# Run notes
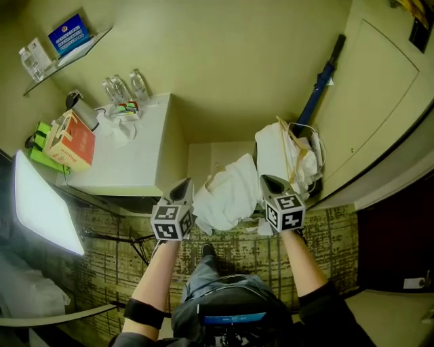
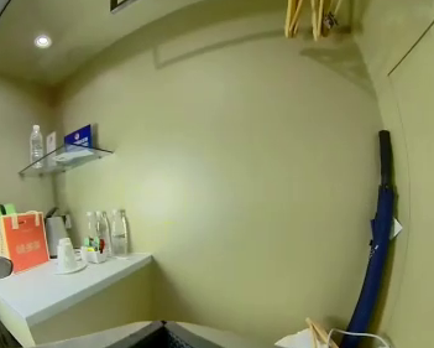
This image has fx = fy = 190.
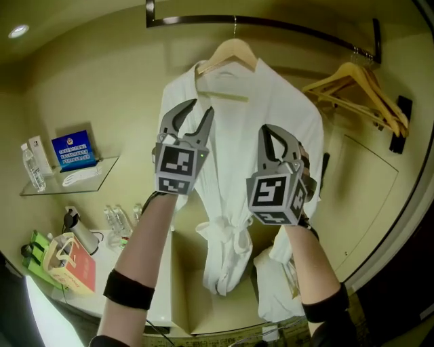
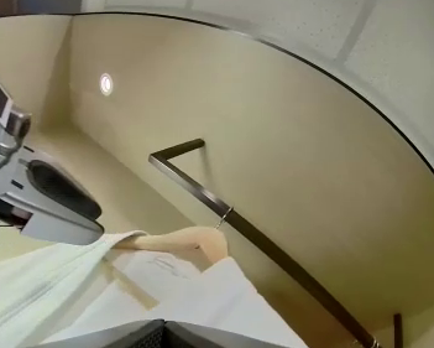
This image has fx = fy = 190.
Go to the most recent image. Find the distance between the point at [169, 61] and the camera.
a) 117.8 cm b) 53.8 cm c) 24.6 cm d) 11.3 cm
b
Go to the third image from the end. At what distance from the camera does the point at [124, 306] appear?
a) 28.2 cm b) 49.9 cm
b
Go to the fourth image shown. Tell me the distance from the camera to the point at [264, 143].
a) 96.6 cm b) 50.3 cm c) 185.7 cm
b
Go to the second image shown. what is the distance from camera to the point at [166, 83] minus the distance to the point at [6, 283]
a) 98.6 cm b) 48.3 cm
b
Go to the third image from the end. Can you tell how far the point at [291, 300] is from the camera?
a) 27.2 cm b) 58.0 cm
b
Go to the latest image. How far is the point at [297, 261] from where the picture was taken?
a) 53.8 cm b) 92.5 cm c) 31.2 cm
a
